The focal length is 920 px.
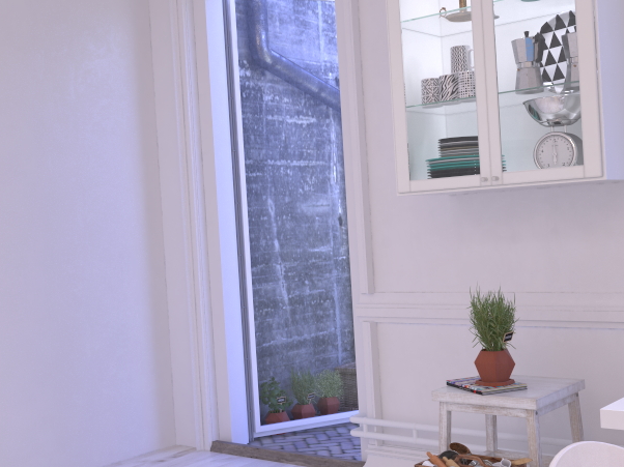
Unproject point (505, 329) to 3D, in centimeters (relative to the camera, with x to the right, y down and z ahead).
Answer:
(67, 33, 318)

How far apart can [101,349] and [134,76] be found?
143cm

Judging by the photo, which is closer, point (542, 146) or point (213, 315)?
point (542, 146)

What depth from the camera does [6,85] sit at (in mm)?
4247

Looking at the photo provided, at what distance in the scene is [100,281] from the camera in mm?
4611

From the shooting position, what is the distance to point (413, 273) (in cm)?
395

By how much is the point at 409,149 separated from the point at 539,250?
2.14ft

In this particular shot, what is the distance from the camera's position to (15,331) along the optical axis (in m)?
4.23

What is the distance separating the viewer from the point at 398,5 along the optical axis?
3.47m

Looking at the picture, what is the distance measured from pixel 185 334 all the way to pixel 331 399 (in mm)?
905

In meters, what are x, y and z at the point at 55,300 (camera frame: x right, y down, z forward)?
(-1.23, 0.32, 4.40)

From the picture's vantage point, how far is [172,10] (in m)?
4.77

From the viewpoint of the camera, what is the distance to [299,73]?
507 centimetres

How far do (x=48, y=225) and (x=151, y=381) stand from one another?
3.37 ft

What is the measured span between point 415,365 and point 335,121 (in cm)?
172

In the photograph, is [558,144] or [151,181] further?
[151,181]

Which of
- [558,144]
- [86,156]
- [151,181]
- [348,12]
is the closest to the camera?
[558,144]

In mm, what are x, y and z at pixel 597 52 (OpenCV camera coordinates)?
(932, -592, 3004)

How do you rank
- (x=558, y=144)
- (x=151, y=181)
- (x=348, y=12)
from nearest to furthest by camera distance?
(x=558, y=144) → (x=348, y=12) → (x=151, y=181)

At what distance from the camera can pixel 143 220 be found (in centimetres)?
485

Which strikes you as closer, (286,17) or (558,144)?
(558,144)

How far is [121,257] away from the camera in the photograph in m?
4.73

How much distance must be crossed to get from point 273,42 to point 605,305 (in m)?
2.44
